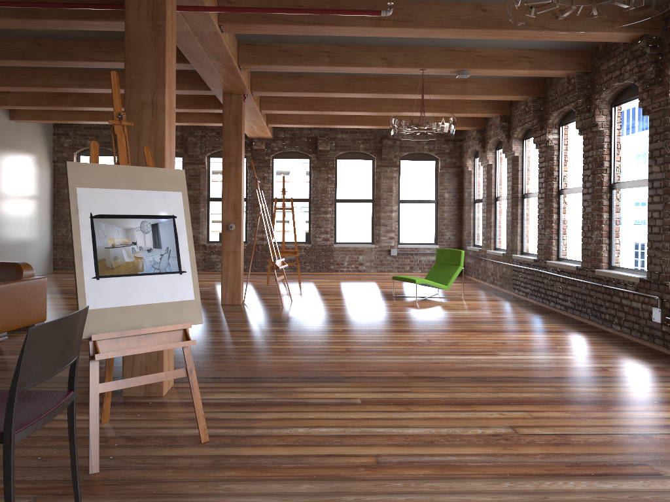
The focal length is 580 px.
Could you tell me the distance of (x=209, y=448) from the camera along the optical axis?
10.5ft

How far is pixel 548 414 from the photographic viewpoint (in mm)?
3792

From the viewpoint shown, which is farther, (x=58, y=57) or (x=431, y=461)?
(x=58, y=57)

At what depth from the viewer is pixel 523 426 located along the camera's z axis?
3573 millimetres

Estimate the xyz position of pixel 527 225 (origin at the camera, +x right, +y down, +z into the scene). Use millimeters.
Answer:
(3251, 27, 9779)

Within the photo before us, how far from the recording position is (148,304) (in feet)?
10.6

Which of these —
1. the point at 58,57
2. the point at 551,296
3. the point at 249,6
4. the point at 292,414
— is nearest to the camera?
the point at 292,414

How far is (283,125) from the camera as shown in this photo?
37.9 ft

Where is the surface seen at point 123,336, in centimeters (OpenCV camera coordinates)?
(-113, 60, 310)

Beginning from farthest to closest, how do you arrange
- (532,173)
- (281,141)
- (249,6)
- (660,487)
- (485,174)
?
1. (281,141)
2. (485,174)
3. (532,173)
4. (249,6)
5. (660,487)

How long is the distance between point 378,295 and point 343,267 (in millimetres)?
3771

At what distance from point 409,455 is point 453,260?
661 cm

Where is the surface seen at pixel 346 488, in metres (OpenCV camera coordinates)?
(0.05, 1.24, 2.72)

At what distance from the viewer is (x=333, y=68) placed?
7.15 metres

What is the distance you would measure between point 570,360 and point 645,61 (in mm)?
3017

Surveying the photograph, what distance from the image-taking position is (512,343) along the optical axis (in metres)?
6.00

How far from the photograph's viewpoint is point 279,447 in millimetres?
3206

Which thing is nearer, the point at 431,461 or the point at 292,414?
the point at 431,461

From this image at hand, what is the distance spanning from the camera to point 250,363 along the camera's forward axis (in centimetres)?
505

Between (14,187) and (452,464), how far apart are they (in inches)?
435

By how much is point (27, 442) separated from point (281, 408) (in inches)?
59.0

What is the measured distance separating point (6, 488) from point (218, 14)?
487 cm

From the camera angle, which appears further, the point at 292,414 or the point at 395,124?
the point at 395,124
